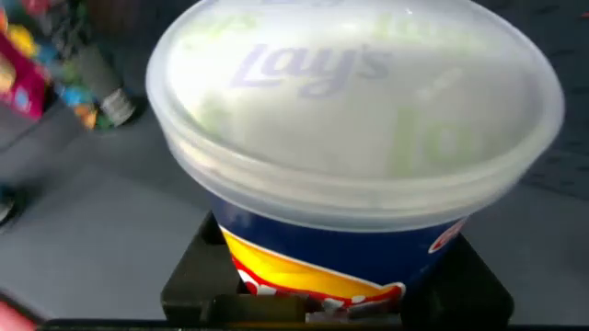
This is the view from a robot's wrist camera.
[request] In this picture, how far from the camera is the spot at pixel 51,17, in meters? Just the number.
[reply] 0.274
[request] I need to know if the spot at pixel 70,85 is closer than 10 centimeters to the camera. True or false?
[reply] False
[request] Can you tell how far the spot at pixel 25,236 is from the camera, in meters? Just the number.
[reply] 0.295
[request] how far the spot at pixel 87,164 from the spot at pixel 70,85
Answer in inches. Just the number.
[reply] 3.5
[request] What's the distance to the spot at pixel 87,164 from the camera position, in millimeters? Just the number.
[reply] 351
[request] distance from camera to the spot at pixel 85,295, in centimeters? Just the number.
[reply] 25.7
